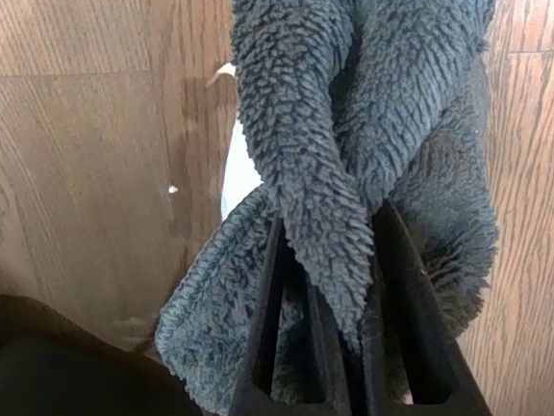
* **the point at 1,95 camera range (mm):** 466
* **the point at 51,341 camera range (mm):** 571
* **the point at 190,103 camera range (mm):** 466
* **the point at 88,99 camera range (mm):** 466
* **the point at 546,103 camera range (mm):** 459
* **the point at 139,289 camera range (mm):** 546
